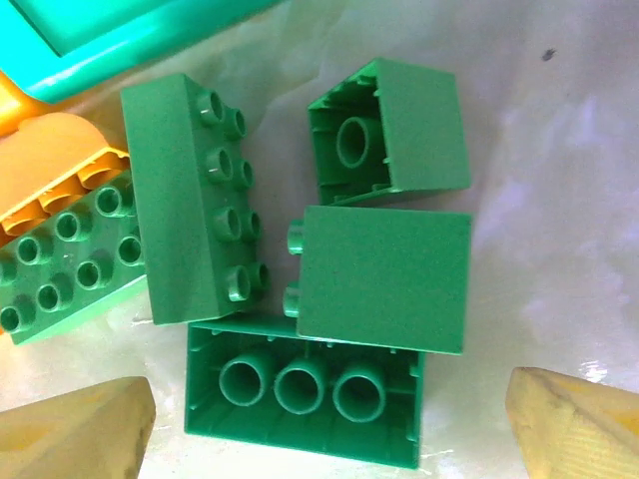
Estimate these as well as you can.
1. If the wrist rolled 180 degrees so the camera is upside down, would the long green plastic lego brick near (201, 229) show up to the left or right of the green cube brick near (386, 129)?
Right.
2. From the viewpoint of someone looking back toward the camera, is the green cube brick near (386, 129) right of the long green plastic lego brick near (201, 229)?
No.
